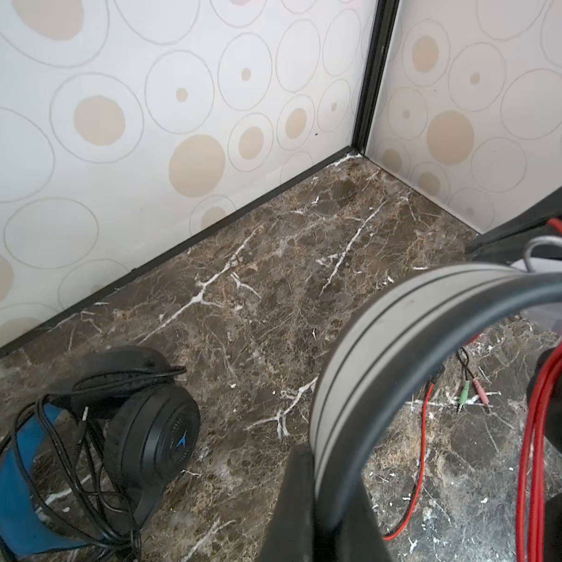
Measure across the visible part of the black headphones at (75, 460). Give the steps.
Real size ≈ 17.8 cm
Opposite edges: (12, 429), (159, 502)
Size in the image = √((159 − 12)² + (502 − 429)²) = 164 px
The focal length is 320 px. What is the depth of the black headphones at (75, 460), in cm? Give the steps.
Depth = focal length × real size / size in the image = 320 × 17.8 / 164 = 34.7 cm
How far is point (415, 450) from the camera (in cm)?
41.1
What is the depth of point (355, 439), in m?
0.062
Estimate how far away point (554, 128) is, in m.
0.532
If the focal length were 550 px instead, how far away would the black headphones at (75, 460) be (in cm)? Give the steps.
Depth = focal length × real size / size in the image = 550 × 17.8 / 164 = 59.7 cm
